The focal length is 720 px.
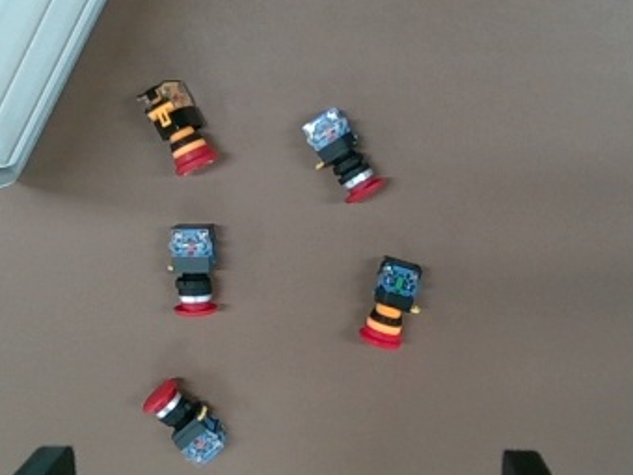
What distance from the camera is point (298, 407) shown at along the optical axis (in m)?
0.675

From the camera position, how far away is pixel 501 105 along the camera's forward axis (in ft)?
2.001

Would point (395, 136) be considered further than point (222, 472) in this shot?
No

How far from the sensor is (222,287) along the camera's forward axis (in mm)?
654

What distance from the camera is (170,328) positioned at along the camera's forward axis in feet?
2.180

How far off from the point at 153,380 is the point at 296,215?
0.207 meters

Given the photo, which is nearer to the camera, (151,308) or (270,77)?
(270,77)

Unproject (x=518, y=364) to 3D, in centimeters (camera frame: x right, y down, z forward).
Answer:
(18.5, 11.5, 65.7)

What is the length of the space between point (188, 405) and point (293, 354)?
0.345ft

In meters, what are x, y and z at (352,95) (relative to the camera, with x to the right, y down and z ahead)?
(0.031, -0.121, 0.614)

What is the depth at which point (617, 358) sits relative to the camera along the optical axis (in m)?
0.652

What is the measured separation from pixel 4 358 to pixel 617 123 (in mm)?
590

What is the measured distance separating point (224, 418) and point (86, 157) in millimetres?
269

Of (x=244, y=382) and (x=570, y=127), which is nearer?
(x=570, y=127)

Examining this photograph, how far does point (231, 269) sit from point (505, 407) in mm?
282

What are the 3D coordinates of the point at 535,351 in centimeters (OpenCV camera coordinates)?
(19.9, 10.3, 65.4)

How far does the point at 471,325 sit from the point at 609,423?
16.3 centimetres

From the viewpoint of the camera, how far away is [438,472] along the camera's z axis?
2.240ft

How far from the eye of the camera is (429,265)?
25.25 inches

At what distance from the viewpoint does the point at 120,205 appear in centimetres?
64.2

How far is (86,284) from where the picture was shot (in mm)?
659
